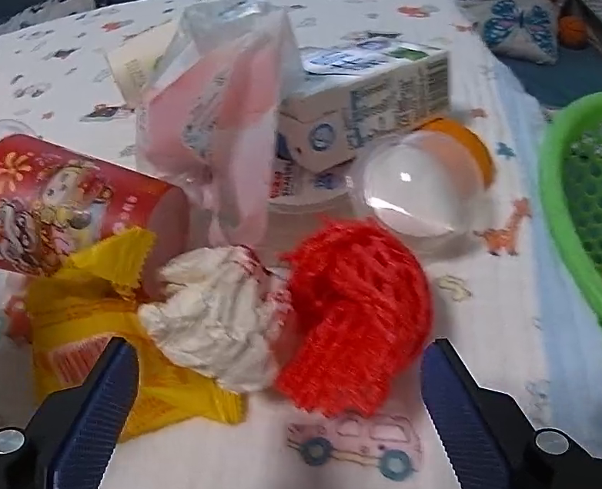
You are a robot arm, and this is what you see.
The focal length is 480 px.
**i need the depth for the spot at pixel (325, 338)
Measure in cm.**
17.8 centimeters.

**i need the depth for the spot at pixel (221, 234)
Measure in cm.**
21.0 centimeters.

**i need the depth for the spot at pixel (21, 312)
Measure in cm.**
23.2 centimeters.

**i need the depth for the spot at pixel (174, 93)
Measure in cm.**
20.4 centimeters.

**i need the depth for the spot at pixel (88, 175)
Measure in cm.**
20.3 centimeters.

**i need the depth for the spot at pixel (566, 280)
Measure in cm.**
21.3 centimeters.

